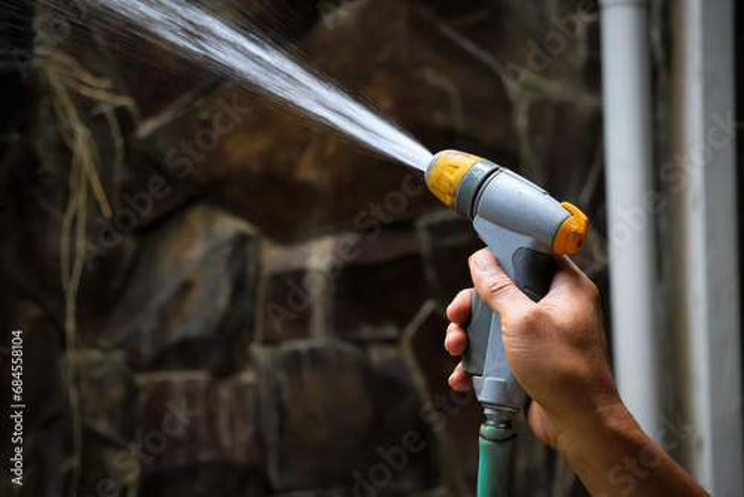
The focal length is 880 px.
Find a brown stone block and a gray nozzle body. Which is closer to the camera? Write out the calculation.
Brown stone block: pixel (189, 295), depth ≈ 102.3 cm
Gray nozzle body: pixel (517, 255), depth ≈ 59.1 cm
Depths: 59.1 < 102.3
Closer: gray nozzle body
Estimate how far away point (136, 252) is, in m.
1.027
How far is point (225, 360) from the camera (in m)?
1.026
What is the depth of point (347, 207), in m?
1.007
